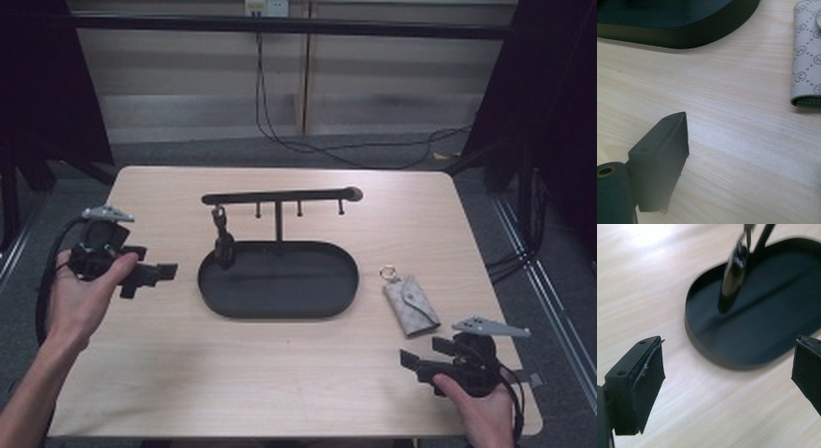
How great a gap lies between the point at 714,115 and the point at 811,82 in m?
0.081

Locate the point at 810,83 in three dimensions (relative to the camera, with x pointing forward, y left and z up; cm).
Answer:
(13.0, -6.9, 2.0)

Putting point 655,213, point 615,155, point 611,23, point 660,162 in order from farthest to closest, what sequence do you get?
point 611,23
point 615,155
point 655,213
point 660,162

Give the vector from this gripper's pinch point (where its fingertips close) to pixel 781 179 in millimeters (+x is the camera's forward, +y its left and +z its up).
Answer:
(17, -21, -38)

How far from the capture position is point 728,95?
0.177 m

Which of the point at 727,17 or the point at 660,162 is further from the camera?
the point at 727,17

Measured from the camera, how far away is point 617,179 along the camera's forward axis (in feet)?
0.213

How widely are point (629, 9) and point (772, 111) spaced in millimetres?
288

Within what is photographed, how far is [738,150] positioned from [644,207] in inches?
3.40

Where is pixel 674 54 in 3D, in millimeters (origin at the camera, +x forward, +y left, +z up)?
(233, 38, 64)

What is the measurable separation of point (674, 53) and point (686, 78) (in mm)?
45

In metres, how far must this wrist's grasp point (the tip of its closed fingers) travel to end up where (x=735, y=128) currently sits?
0.049

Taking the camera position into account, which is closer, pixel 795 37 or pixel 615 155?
pixel 795 37

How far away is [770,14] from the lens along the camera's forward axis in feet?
0.678

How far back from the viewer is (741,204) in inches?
5.12

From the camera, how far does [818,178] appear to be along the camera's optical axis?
0.118 meters

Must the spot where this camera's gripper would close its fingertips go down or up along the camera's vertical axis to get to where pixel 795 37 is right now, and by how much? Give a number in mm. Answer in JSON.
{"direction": "up", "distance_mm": 68}

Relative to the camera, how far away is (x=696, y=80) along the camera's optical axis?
0.656ft

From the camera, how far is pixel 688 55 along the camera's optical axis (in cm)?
22.3

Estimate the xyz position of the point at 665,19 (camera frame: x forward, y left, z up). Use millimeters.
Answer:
(273, 55, 119)

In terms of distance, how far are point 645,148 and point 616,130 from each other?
0.151 metres

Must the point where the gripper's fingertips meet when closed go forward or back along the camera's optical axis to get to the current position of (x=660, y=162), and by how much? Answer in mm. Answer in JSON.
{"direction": "back", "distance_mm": 37}

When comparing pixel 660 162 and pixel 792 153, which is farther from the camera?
pixel 792 153

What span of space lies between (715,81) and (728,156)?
0.241 ft

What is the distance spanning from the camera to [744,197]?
0.431ft

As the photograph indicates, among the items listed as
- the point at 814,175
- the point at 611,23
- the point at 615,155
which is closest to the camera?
the point at 814,175

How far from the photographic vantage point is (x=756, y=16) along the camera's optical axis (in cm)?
21.3
